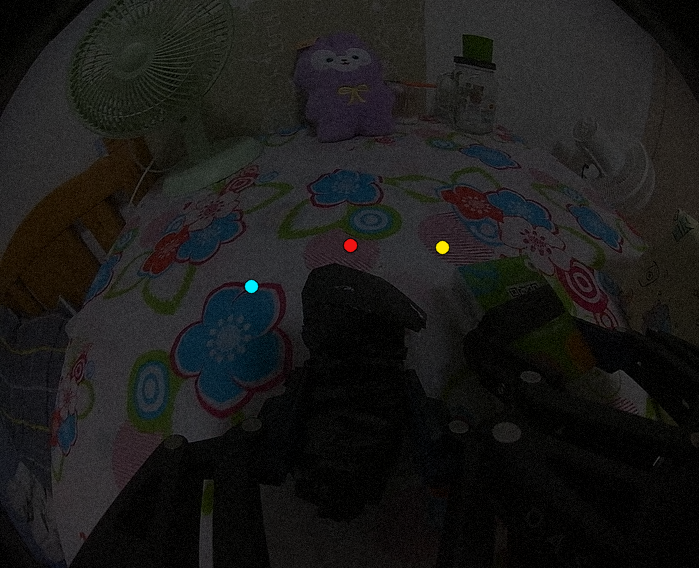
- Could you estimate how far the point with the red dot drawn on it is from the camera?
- Approximately 19.5 centimetres.
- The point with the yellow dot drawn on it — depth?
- Approximately 18.7 centimetres.
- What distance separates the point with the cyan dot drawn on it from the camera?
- Approximately 17.9 centimetres.
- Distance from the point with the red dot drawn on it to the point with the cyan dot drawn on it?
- Approximately 7.7 centimetres.
